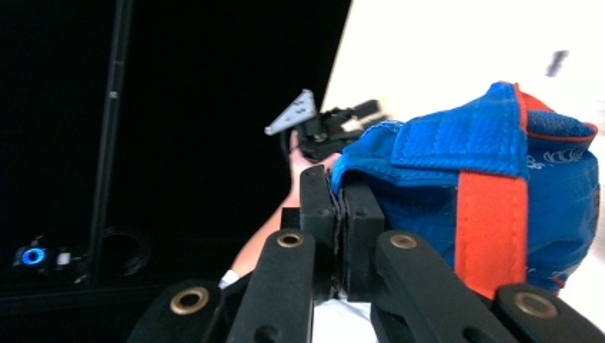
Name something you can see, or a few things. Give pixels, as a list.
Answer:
- broad red strap [491, 229]

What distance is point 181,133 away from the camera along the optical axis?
1156mm

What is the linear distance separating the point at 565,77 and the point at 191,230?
1317mm

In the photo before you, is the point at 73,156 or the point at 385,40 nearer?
the point at 385,40

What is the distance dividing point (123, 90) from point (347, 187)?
3.702ft

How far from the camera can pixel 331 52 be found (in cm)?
128.2

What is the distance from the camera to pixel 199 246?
138.7 centimetres

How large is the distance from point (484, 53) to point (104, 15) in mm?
1025

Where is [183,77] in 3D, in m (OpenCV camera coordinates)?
(-0.415, -0.326, 1.081)

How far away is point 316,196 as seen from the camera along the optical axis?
0.093m

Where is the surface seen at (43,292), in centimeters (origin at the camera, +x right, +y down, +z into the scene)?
(-90.1, 42.2, 107.4)

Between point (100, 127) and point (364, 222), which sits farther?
point (100, 127)

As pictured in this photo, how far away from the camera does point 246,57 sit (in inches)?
45.18

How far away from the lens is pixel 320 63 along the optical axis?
4.199 ft

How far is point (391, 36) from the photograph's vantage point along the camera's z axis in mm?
515

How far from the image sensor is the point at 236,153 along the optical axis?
4.214 ft

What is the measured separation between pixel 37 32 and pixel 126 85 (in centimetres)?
24.7

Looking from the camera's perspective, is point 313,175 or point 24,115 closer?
point 313,175
